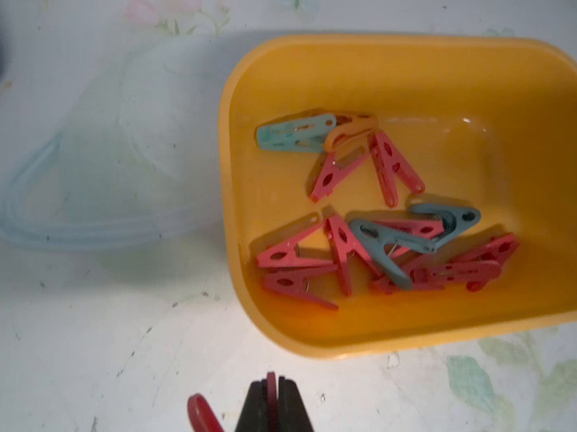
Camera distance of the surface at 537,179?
221 mm.

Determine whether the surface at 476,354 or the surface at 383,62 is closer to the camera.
The surface at 383,62.

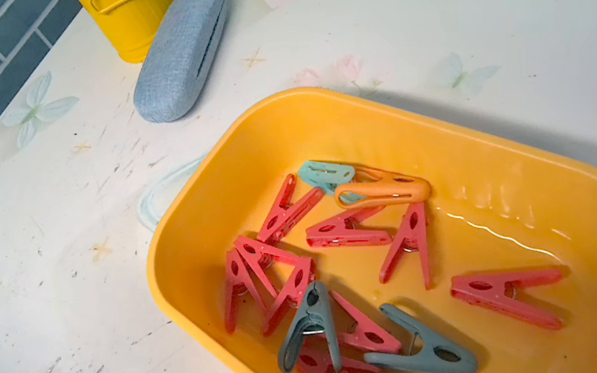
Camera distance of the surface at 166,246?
287 mm.

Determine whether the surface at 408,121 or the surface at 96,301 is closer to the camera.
The surface at 408,121.

